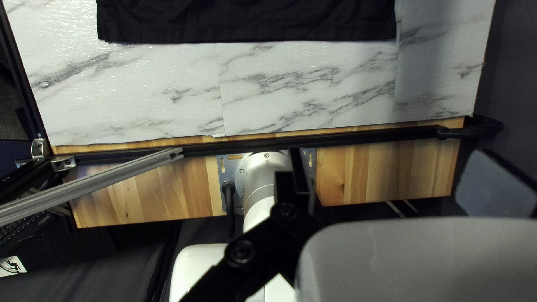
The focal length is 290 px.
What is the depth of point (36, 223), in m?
0.76
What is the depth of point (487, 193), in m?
0.13
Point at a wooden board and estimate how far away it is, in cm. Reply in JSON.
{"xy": [394, 170], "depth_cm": 58.5}
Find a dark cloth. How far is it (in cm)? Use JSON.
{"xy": [135, 21], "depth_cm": 45.6}
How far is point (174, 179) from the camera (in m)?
0.57
